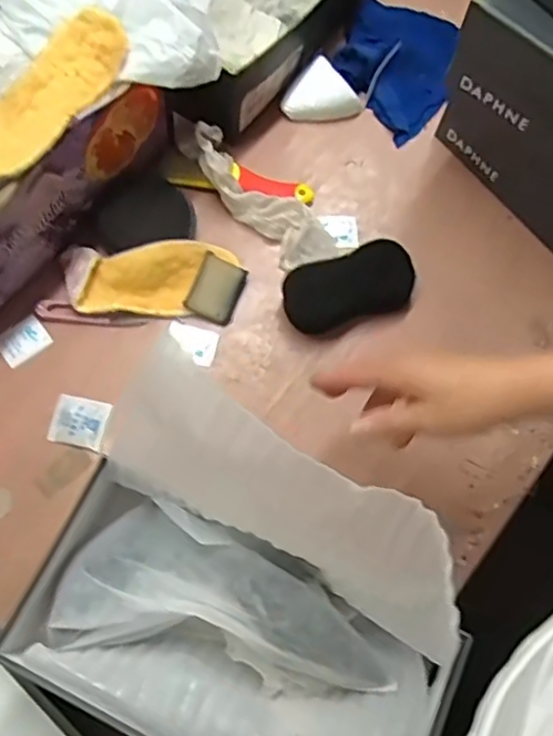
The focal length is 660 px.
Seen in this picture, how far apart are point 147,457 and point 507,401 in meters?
0.243

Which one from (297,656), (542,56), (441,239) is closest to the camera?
(297,656)

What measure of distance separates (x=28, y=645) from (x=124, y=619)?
3.05 inches

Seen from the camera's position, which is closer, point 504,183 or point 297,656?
point 297,656

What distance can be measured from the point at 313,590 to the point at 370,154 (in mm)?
460

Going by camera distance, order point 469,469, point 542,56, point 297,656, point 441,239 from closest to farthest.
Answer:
point 297,656 → point 542,56 → point 469,469 → point 441,239

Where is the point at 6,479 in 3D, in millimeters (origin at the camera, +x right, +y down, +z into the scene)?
(-233, 97, 564)

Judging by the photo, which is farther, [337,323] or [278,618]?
[337,323]

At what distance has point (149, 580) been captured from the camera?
1.559 feet

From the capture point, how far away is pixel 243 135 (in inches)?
27.76

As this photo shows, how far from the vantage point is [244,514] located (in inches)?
17.85

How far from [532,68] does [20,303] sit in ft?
1.620

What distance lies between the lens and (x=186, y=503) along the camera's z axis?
484mm

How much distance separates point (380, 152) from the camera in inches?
28.20

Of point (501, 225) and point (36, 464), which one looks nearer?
point (36, 464)

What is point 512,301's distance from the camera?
2.136 feet

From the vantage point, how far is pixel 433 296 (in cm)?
65.0

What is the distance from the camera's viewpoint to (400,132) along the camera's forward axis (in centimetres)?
71.8

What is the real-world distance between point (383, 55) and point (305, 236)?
226 mm

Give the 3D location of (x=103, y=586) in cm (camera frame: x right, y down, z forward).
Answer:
(-12.4, 15.7, 47.2)

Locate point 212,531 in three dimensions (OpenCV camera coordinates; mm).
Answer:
(-48, 122, 491)

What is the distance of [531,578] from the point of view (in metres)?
1.264

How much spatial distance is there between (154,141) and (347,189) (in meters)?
0.204
